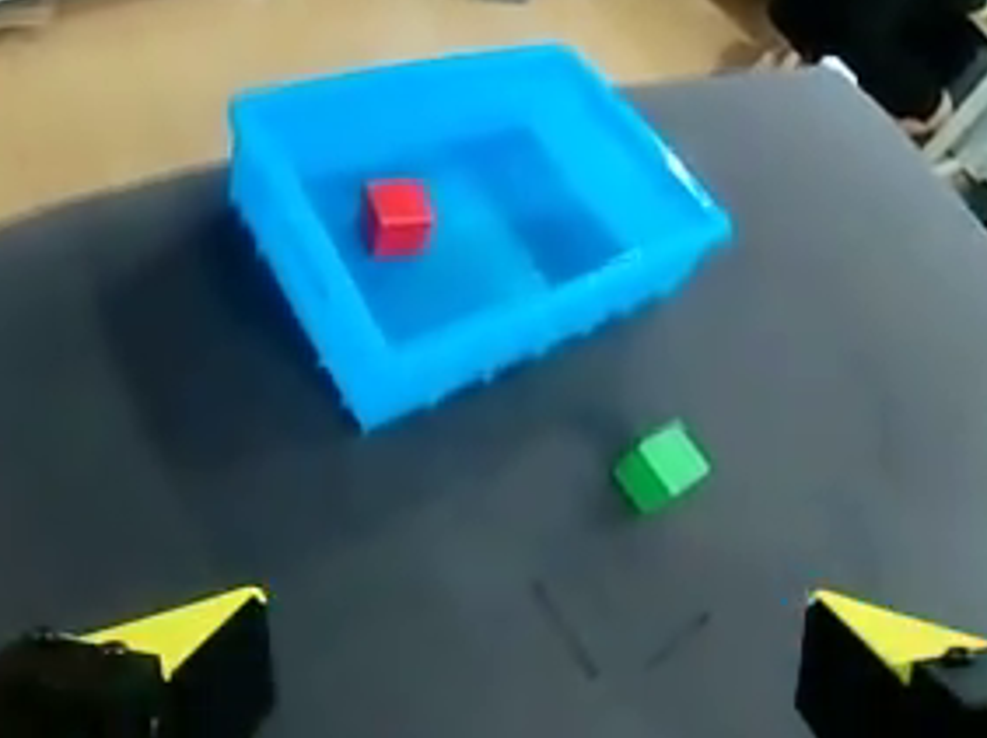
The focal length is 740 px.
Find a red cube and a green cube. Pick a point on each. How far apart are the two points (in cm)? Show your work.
Red cube: at (397, 197), depth ≈ 37.4 cm
Green cube: at (659, 473), depth ≈ 34.4 cm
Gap in the image plane ≈ 19.0 cm
Depth gap = 37.4 − 34.4 = 3.0 cm
Total distance = √(gap in the image plane² + depth gap²) = √(19.0² + 3.0²) = 19.2 cm
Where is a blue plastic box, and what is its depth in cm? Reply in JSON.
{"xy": [575, 222], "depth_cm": 45.9}
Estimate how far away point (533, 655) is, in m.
0.300
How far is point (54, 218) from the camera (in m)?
0.331
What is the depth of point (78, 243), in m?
0.329
